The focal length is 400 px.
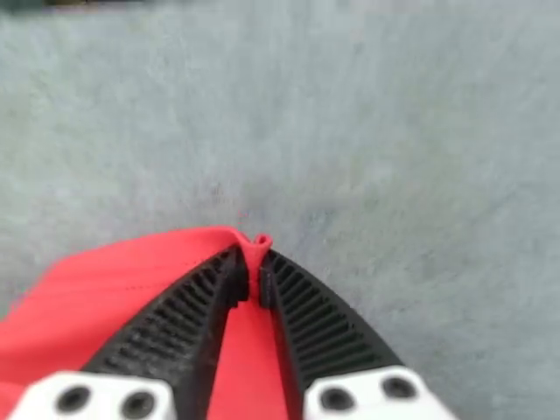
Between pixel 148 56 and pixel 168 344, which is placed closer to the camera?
pixel 168 344

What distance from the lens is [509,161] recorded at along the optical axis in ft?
0.88

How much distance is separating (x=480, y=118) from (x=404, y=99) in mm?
54

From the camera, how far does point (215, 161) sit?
25.5 cm

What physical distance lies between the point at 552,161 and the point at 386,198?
0.12m

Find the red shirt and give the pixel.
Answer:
[115,298]

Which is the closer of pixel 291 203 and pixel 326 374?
pixel 326 374

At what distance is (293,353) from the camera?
0.09 m

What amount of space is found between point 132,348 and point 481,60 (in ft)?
0.98

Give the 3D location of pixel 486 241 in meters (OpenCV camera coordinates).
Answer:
(0.133, 0.023, 0.253)

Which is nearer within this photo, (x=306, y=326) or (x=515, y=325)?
(x=306, y=326)

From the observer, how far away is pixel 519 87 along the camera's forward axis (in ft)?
0.92

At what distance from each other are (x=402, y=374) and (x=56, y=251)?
0.726 ft

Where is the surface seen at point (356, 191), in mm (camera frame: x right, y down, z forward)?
(52, -9, 256)

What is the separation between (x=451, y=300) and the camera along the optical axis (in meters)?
0.24

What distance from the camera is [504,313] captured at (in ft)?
0.80

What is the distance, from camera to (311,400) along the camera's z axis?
7.3 centimetres

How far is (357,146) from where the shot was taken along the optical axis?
0.864 feet
